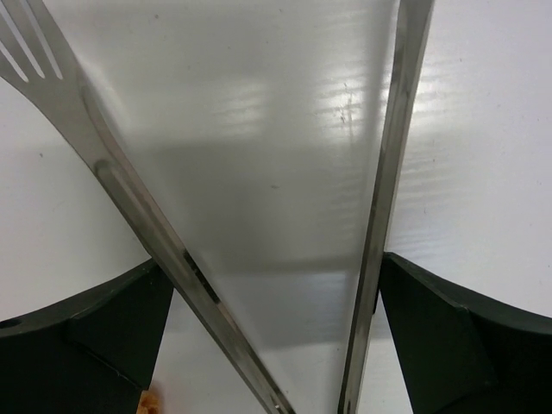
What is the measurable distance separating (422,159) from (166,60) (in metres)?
0.106

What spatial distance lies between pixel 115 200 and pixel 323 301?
0.333 feet

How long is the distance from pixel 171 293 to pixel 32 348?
0.262ft

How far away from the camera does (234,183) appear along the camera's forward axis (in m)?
0.139

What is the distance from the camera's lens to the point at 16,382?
60 mm

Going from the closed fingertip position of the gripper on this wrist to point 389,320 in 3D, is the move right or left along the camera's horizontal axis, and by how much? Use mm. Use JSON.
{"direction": "right", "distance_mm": 46}

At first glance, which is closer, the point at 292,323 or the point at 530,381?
the point at 530,381

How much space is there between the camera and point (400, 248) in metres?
0.149

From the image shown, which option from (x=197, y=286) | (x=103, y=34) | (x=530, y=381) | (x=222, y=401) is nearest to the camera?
(x=530, y=381)

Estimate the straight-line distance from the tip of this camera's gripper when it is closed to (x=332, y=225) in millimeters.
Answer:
29

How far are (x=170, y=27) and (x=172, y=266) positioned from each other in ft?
0.313

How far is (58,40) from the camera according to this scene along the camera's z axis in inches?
4.77

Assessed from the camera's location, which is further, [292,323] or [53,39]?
[292,323]

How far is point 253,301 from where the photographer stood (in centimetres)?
15.7

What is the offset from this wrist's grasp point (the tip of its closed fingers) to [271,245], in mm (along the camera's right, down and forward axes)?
(-2, -7, -1)

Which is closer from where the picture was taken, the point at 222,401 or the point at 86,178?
the point at 86,178

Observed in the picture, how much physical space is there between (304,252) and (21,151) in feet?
0.402

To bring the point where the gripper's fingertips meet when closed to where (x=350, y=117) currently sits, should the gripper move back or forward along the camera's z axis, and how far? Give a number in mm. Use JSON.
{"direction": "back", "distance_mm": 18}

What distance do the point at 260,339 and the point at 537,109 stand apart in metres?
0.153

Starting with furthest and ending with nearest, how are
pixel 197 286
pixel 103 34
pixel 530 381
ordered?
pixel 197 286
pixel 103 34
pixel 530 381

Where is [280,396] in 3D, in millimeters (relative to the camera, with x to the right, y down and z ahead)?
(-1, 96, 176)

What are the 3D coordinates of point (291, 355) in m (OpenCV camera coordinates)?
(0.005, 0.072, 0.168)

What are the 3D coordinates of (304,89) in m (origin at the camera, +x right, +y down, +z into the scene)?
(0.008, -0.046, 0.127)

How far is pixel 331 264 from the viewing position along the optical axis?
0.496ft

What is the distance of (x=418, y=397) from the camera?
4.25 inches

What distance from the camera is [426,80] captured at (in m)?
0.126

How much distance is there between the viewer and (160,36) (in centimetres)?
12.1
